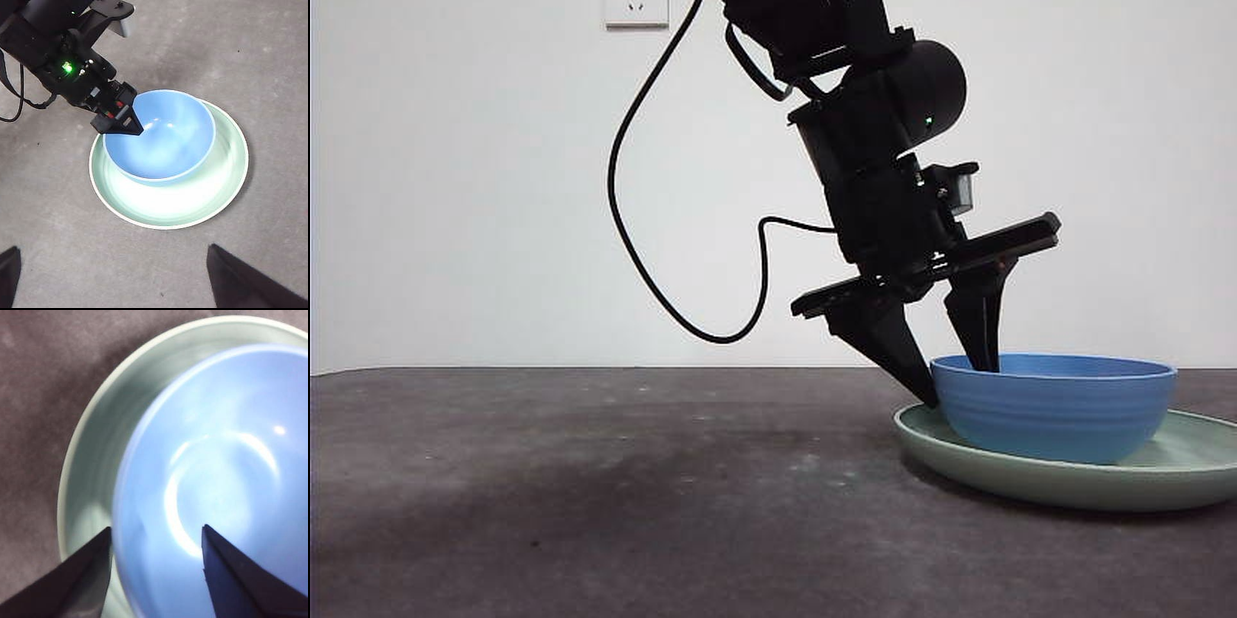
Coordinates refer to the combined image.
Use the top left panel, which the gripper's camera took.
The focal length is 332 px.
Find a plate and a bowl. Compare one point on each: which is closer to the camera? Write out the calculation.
Plate: at (181, 203), depth ≈ 41.6 cm
Bowl: at (163, 137), depth ≈ 47.0 cm
Comparison: 41.6 < 47.0
Closer to the camera: plate
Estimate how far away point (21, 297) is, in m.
0.40
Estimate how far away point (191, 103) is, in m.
0.43
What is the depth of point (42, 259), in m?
0.42
